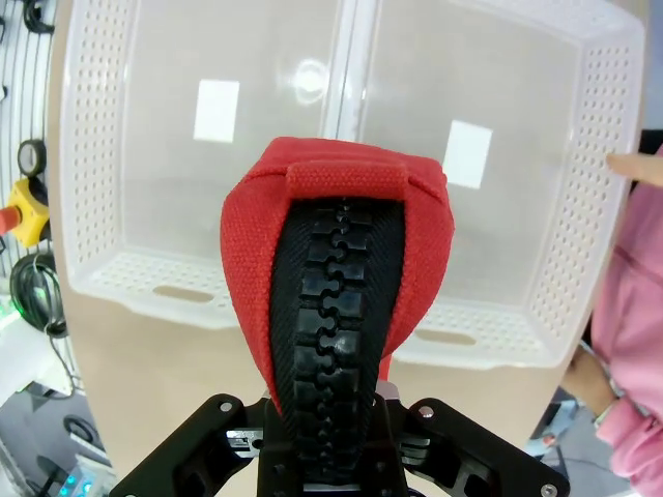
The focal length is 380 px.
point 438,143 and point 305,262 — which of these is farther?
point 438,143

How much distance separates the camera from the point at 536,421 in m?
0.39

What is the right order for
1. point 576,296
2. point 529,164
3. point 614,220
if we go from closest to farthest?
point 614,220
point 576,296
point 529,164

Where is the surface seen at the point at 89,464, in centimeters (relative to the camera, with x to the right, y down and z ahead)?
(-168.3, 145.2, 193.5)

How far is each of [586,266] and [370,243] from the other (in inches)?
9.97

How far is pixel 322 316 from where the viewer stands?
0.07 m

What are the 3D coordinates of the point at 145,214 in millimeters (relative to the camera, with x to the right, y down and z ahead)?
(-174, -38, 322)

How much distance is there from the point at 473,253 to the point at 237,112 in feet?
0.77

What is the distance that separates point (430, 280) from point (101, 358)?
1.478ft

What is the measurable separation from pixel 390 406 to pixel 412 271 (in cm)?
4.9

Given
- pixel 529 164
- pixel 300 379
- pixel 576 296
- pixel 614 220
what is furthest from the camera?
pixel 529 164

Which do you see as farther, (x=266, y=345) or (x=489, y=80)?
(x=489, y=80)

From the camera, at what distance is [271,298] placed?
7.7 cm

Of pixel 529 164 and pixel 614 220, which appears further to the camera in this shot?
pixel 529 164

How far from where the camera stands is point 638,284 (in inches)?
12.73

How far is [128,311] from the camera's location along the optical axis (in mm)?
362

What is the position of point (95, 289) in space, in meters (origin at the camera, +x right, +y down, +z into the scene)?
(-0.198, 0.028, 0.272)

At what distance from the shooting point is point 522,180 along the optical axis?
290 mm

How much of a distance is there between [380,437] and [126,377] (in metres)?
0.42

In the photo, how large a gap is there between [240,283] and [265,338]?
0.01 meters

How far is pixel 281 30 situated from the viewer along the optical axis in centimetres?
26.0

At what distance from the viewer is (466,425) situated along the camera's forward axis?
93mm

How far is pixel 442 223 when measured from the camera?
0.09 m
